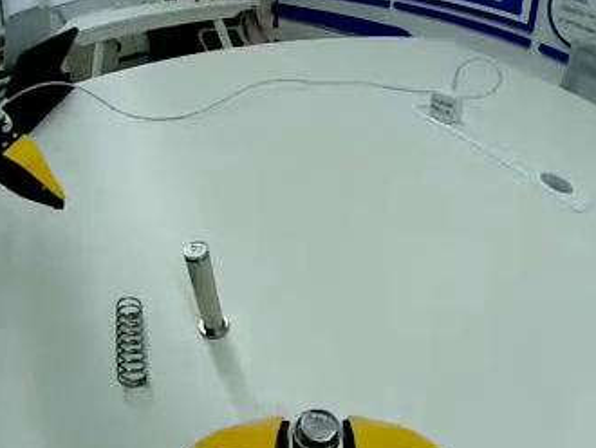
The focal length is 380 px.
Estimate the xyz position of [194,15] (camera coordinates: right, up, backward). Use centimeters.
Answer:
(-58.5, 116.0, -184.2)

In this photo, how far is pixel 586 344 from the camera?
18.3 centimetres

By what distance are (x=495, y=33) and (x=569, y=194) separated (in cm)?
212.6

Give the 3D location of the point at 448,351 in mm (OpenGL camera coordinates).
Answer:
(82, -69, -187)

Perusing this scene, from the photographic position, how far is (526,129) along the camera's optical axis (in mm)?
461

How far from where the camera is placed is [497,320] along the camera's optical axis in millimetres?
203

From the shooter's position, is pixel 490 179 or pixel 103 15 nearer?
pixel 490 179

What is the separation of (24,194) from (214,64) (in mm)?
556

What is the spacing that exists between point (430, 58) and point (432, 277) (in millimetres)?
703

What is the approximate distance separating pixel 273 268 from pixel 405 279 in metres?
0.08

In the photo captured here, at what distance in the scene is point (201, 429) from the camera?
0.15m

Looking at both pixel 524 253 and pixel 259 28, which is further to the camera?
pixel 259 28

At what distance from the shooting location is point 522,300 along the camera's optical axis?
0.21 meters

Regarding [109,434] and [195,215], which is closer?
[109,434]

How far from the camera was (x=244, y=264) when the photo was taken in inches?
9.45

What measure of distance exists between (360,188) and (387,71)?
41.4 centimetres

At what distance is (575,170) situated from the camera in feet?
1.22

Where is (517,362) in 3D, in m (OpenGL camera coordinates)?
(0.123, -0.077, -0.178)

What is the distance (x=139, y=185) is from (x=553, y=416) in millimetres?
349

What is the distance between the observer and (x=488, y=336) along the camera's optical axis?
19.4cm

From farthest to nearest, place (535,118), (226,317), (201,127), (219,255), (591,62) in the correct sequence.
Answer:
1. (591,62)
2. (535,118)
3. (201,127)
4. (219,255)
5. (226,317)

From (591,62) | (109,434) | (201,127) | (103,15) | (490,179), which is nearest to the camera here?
(109,434)

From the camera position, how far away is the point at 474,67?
74.0 centimetres
